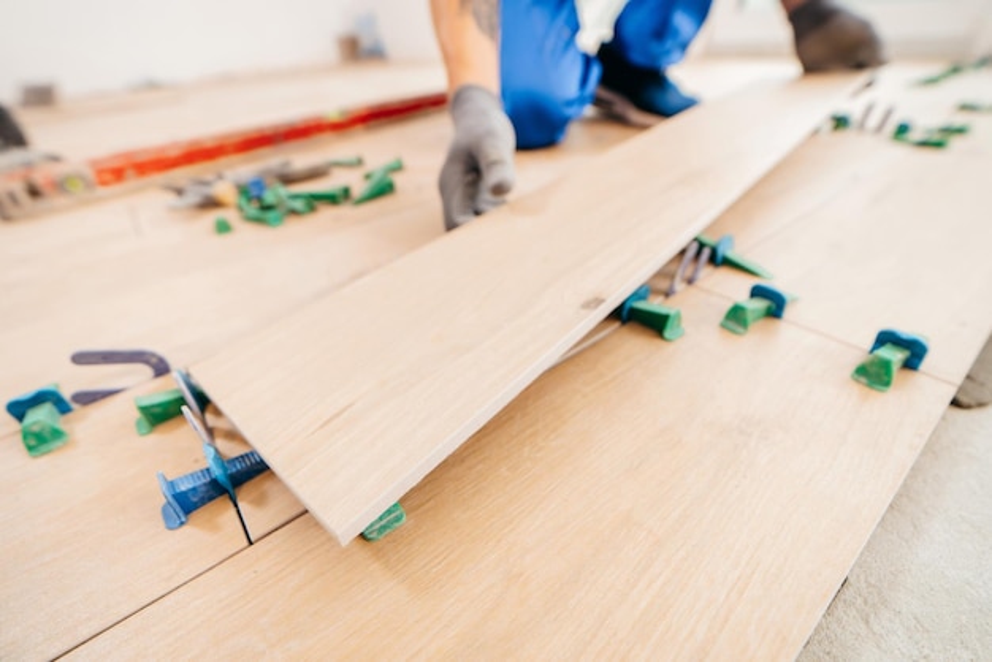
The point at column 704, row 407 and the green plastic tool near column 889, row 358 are 0.186 m apart.
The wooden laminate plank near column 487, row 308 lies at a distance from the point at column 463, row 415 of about 0.147 m.
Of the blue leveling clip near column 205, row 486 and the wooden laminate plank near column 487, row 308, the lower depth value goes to the blue leveling clip.
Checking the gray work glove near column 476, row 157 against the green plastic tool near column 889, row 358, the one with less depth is the green plastic tool.
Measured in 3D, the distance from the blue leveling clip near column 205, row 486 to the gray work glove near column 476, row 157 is 0.530 m.
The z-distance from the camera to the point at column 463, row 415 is 0.482 m.
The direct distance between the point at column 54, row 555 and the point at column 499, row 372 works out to 0.402 m.
